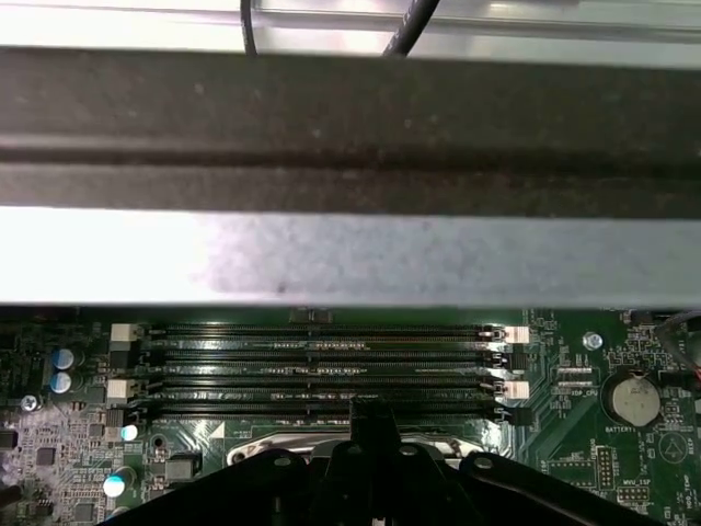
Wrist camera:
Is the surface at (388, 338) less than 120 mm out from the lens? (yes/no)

No.

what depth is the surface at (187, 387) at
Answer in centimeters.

Roughly 17.4 cm.

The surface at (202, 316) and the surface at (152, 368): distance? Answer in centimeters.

Best guess: 2.7 cm.

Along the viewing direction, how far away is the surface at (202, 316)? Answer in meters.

It's about 0.178 m away.

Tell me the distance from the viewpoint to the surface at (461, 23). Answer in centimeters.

Close to 22.6 cm.

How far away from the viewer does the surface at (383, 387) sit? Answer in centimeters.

Looks like 17.7 cm.

